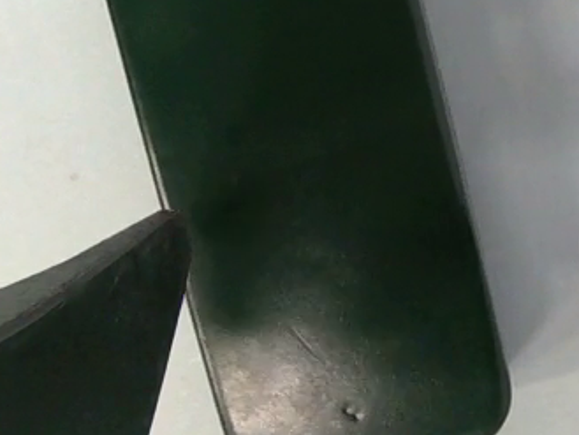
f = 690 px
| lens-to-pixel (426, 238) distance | 6.1 inches. |
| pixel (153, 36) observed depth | 6.4 inches. |
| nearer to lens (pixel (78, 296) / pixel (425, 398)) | Pixel (78, 296). |
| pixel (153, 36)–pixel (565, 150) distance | 4.2 inches. |
